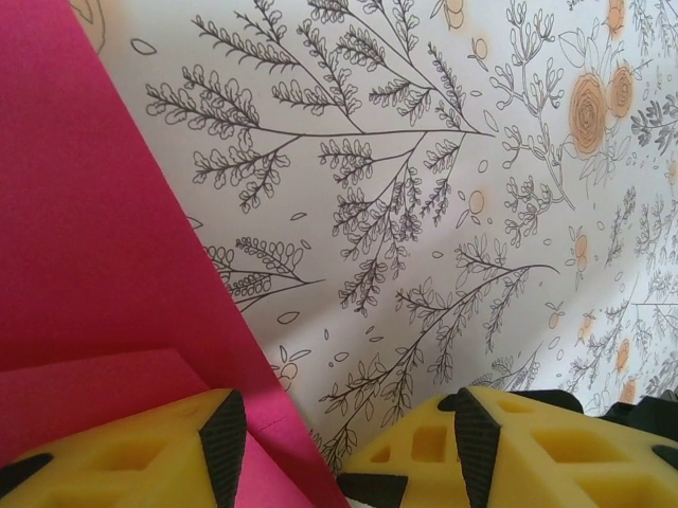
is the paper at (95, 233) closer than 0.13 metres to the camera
Yes
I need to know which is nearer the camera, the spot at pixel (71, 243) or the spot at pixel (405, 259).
spot at pixel (71, 243)
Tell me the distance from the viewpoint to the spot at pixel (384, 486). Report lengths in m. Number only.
0.117
